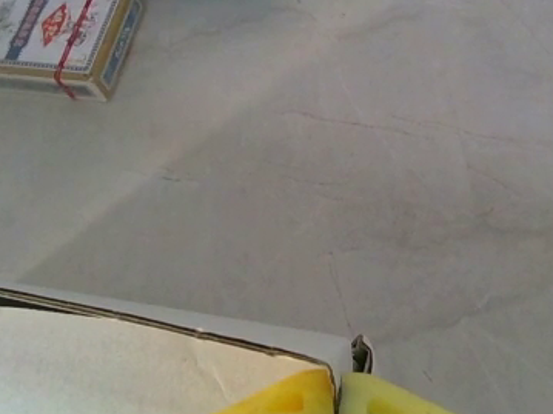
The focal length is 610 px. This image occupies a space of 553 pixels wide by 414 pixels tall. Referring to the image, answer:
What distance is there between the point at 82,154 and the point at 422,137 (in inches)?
6.17

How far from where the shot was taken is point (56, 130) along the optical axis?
0.30 metres

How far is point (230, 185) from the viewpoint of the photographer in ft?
0.88

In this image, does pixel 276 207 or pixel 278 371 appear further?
pixel 276 207

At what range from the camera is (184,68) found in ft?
0.97

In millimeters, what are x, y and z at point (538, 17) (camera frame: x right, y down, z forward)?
(121, -88, 267)

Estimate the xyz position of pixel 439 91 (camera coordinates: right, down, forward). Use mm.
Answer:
(73, -52, 263)

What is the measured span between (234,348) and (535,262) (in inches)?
6.66

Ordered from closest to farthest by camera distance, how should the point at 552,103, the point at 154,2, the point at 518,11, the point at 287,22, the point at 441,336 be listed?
the point at 441,336, the point at 552,103, the point at 518,11, the point at 287,22, the point at 154,2

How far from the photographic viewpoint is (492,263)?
230 mm

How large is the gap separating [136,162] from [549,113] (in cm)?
18.4

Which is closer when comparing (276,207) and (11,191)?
(276,207)

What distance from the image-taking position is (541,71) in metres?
0.26

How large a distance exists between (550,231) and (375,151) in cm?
7.9

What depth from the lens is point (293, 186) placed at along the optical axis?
0.26 meters

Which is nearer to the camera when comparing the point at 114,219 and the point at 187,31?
the point at 114,219

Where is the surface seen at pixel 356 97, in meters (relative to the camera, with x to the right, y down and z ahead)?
(0.036, -0.050, 0.271)

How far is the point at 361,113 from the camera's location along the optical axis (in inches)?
10.51

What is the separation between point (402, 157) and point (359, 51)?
0.196 ft

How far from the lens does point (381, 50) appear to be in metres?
0.28

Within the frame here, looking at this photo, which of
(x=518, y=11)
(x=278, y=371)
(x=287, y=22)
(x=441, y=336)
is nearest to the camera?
(x=278, y=371)

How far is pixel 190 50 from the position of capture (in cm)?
30.0

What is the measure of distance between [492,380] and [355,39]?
0.16 meters
